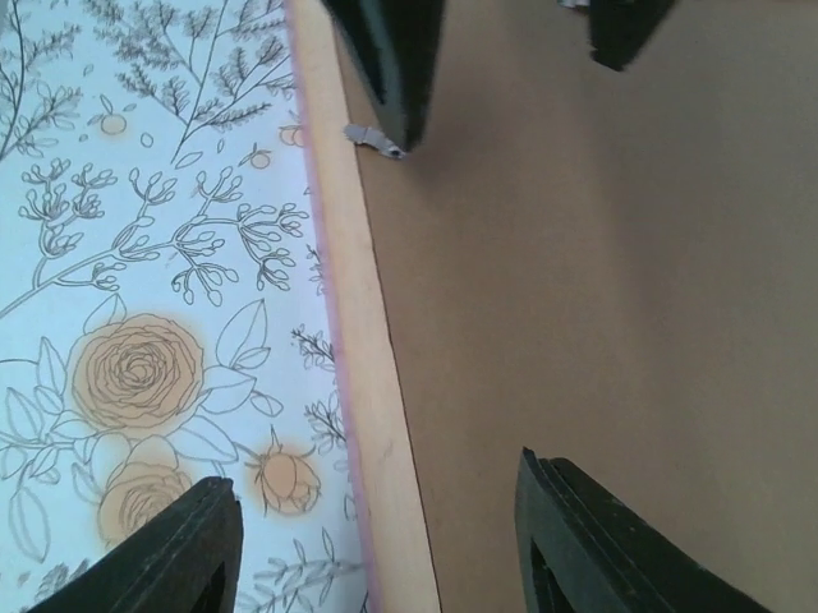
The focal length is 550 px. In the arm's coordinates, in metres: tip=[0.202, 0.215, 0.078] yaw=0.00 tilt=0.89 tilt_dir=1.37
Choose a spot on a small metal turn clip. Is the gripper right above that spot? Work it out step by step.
Small metal turn clip: at (364, 139)
Spot straight below the gripper: (320, 525)
Error right in the picture ≈ 0.007 m
Error up in the picture ≈ 0.127 m
Picture right, in the arm's axes = (cos(yaw), sin(yaw)) = (cos(0.00), sin(0.00)) = (1.000, 0.000)
Picture up, in the arm's axes = (-sin(yaw), cos(yaw)) = (0.000, 1.000)
Move = error right · picture right + error up · picture up = 0.007 · (1.000, 0.000) + 0.127 · (0.000, 1.000) = (0.007, 0.127) m
Target = tip + move = (0.202, 0.215) + (0.007, 0.127) = (0.209, 0.342) m
Length of the move = √(0.007² + 0.127²) = 0.127 m
Lined up (within 0.02 m)? 0.127 ≥ 0.02, so no
